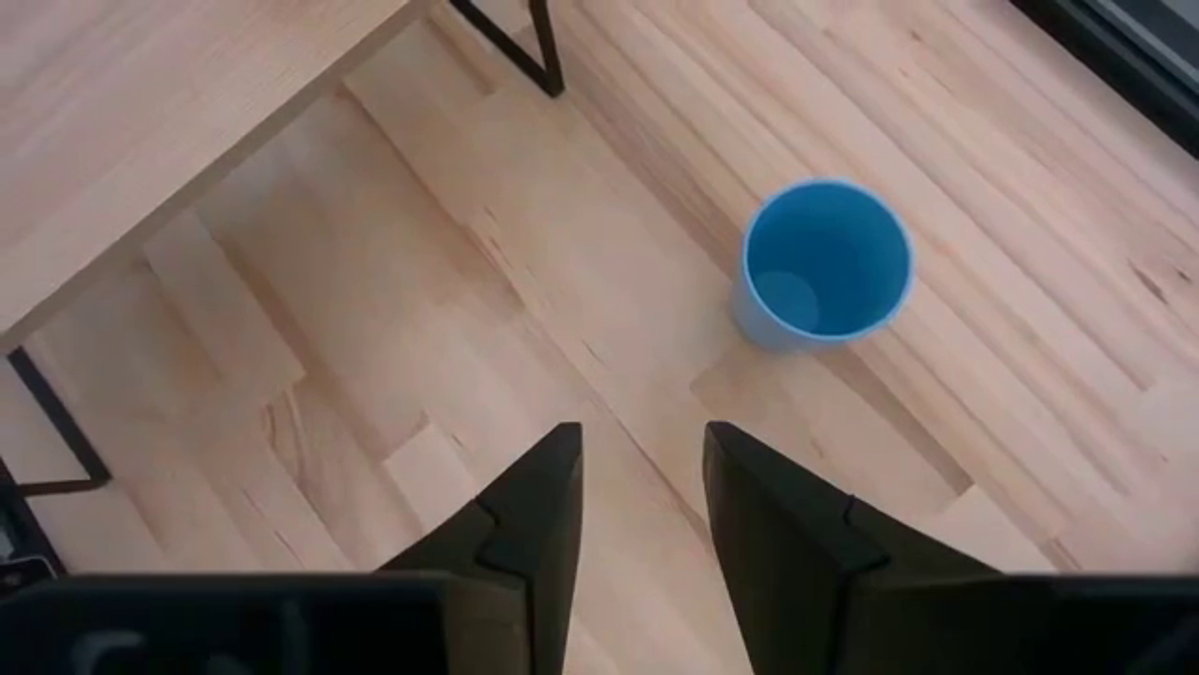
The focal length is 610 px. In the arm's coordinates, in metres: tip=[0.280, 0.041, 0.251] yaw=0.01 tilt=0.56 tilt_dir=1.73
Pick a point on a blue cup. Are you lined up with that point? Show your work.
Blue cup: pixel (821, 291)
Going straight down, the gripper lands at: (650, 455)
Offset right in the image ≈ 0.106 m
Offset up in the image ≈ 0.100 m
Image right, in the arm's axes = (cos(yaw), sin(yaw)) = (cos(0.01), sin(0.01)) = (1.000, 0.010)
Image up, in the arm's axes = (-sin(yaw), cos(yaw)) = (-0.010, 1.000)
Move = offset right * image right + offset up * image up = 0.106 * (1.000, 0.010) + 0.100 * (-0.010, 1.000) = (0.105, 0.101) m
Goal = tip + move = (0.280, 0.041) + (0.105, 0.101) = (0.385, 0.142) m
Length of the move = sqrt(0.105^2 + 0.101^2) = 0.146 m
Lined up (within 0.02 m)? 0.146 >= 0.02, so no
